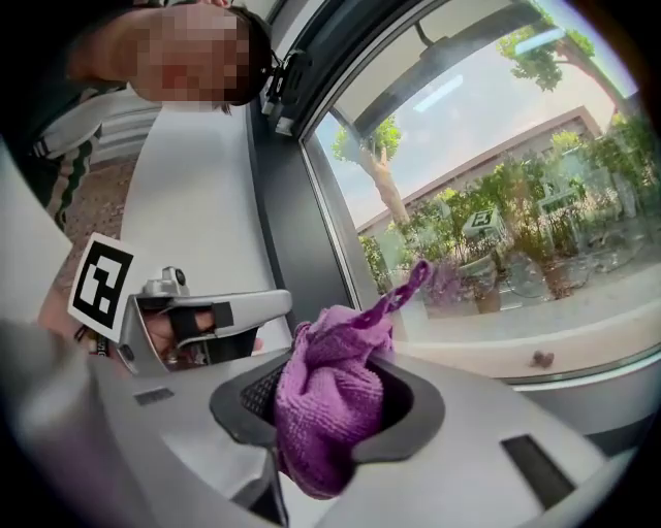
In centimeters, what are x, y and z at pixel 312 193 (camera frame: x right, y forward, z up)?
(-3.7, 29.1, 14.8)

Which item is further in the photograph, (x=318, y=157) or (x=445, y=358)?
(x=318, y=157)

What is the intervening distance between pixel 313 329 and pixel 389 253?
0.646 ft

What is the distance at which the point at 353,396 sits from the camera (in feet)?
0.203

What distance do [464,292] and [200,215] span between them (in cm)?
41.0

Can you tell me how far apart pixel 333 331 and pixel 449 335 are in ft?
0.695

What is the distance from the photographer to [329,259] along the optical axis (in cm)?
27.3

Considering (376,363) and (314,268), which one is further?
(314,268)

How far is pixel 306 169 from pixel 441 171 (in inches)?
10.07

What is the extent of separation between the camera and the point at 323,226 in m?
0.286

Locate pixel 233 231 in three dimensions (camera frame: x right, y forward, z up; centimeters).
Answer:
(-16.1, 23.2, 6.0)

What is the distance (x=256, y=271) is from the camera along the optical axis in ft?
0.781

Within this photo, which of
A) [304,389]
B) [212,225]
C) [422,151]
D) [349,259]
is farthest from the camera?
[349,259]

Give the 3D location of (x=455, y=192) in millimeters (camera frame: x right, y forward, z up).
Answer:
(154, 151, 93)

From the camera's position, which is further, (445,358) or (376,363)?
(445,358)

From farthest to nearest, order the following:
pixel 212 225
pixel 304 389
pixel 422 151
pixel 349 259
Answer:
pixel 349 259
pixel 212 225
pixel 422 151
pixel 304 389

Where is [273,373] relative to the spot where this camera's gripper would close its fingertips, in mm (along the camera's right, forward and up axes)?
(-23, -37, -2)

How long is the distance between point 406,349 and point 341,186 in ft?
1.085

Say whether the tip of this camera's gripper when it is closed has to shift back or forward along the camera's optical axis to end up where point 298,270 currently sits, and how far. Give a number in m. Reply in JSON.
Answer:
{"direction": "forward", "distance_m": 0.127}

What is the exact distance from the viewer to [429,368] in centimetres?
6.1

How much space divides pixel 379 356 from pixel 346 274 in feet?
0.684

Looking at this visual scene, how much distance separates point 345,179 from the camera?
27.9 cm

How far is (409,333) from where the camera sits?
239 mm

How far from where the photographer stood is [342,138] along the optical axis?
25.8cm

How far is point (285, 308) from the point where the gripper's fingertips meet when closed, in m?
0.062

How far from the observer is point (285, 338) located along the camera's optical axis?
0.233 meters

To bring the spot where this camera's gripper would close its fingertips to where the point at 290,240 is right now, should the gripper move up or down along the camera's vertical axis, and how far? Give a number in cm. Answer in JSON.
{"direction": "up", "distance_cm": 9.5}
